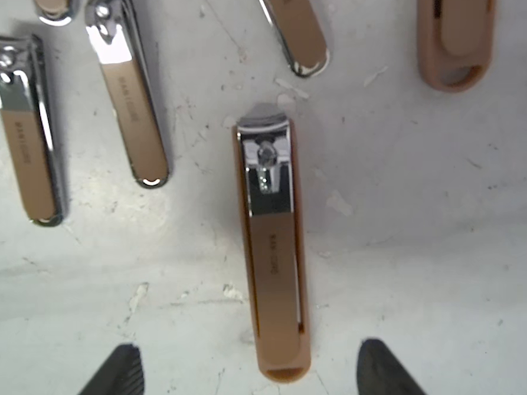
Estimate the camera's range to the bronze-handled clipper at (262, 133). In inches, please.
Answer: About 4.5 in from the camera.
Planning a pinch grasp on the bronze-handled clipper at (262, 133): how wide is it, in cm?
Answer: 1.8 cm or so.
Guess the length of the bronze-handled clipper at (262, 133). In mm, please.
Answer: It's 91 mm long.
